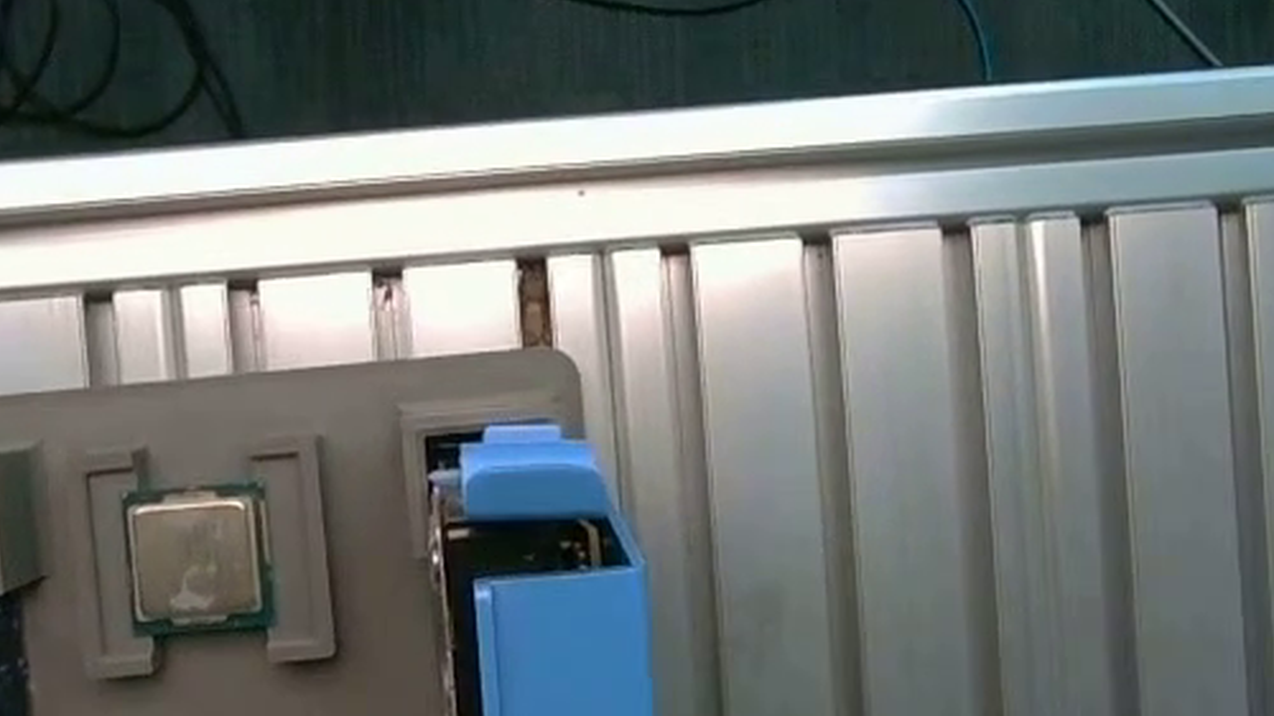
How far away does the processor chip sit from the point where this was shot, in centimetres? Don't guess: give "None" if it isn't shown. 25.9
